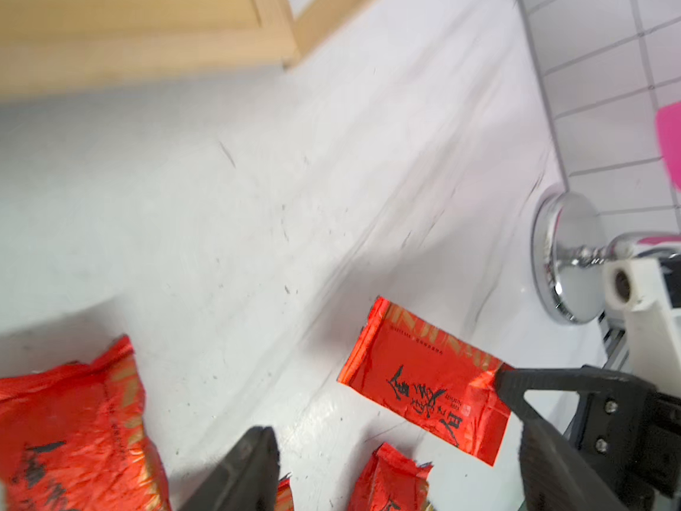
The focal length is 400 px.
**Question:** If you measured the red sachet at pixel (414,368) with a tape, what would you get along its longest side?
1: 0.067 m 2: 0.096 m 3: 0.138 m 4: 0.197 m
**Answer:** 2: 0.096 m

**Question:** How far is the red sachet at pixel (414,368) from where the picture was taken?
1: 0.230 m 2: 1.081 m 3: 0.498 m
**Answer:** 1: 0.230 m

